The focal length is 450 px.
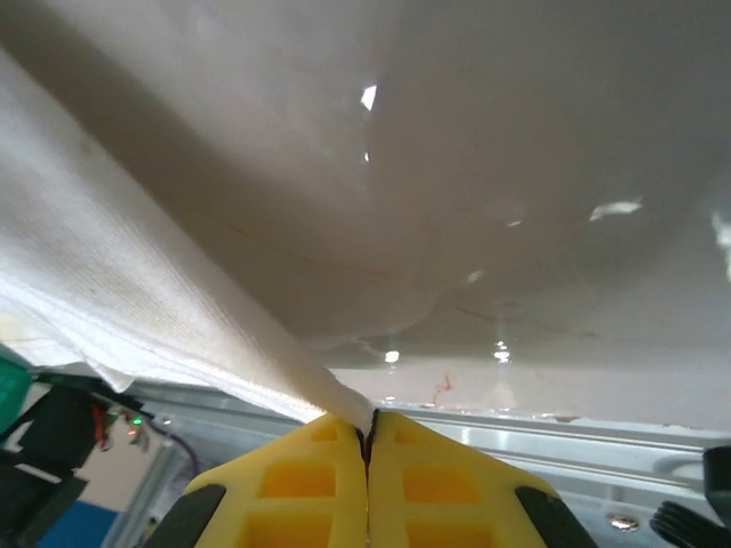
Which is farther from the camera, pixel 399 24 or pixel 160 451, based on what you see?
pixel 160 451

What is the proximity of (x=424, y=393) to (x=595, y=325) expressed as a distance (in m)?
0.059

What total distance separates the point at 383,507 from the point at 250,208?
0.170 feet

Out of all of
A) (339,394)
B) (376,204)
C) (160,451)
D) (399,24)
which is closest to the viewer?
(399,24)

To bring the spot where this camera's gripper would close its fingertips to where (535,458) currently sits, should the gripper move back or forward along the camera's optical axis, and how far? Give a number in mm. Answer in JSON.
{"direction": "forward", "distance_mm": 47}

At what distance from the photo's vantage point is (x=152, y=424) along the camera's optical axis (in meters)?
0.421

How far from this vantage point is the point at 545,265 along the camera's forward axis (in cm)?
6.6

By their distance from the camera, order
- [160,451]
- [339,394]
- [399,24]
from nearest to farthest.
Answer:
[399,24] < [339,394] < [160,451]

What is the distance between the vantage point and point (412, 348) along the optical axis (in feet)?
0.332

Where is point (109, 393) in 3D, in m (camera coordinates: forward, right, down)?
(0.396, -0.226, 0.106)

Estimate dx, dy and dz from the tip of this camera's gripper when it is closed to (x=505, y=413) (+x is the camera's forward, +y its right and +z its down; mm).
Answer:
(22, 35, 3)

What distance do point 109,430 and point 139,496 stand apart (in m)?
0.370

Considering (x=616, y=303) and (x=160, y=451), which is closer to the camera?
(x=616, y=303)

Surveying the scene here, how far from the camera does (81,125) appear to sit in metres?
0.076

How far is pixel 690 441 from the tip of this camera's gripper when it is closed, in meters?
0.070

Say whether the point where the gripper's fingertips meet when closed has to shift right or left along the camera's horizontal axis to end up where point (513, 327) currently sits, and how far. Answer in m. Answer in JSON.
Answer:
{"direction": "right", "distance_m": 0.026}

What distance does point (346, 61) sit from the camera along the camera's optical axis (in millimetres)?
52

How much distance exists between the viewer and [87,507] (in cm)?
66.9

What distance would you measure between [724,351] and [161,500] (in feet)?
2.897

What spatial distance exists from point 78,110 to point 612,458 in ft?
0.474

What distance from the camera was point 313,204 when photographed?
2.85 inches

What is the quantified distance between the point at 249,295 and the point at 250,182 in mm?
38

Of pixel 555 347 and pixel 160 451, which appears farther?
pixel 160 451

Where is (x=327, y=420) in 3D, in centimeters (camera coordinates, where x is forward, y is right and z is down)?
(8.6, -0.7, 2.8)

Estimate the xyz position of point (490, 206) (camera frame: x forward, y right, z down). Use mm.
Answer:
(60, 17, -9)

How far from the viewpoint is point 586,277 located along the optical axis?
6.4 cm

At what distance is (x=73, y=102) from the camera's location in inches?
2.87
